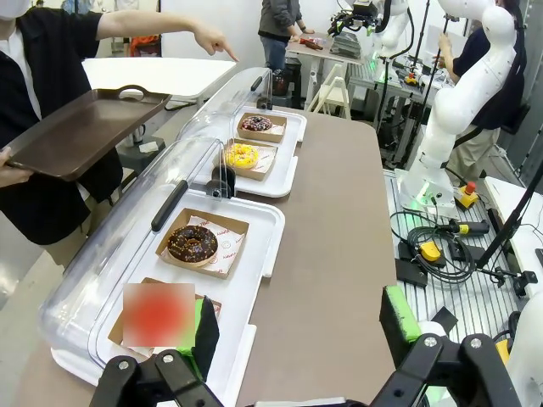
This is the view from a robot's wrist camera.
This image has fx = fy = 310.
Out of point column 107, row 47 and point column 322, row 318, the one further from the camera is point column 107, row 47.
From where the picture was taken, point column 220, row 239 is about 0.58 m away.
In this photo, of point column 389, row 148 and point column 419, row 86, the more distant one is point column 389, row 148.
